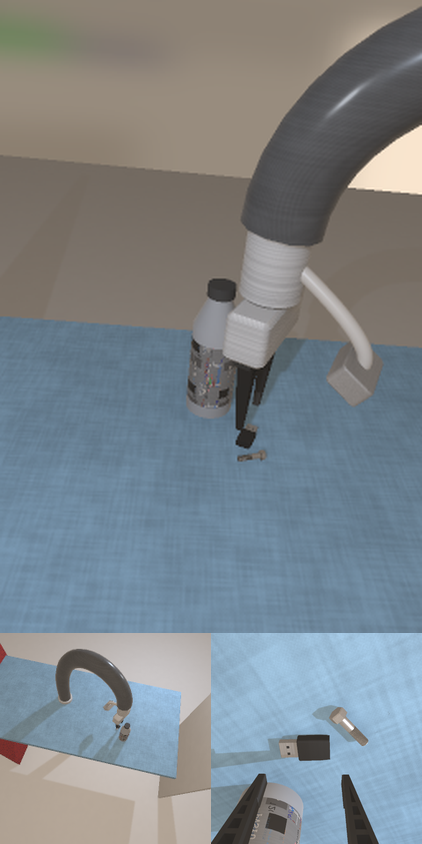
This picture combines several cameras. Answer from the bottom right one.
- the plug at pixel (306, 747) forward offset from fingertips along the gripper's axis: 2 cm
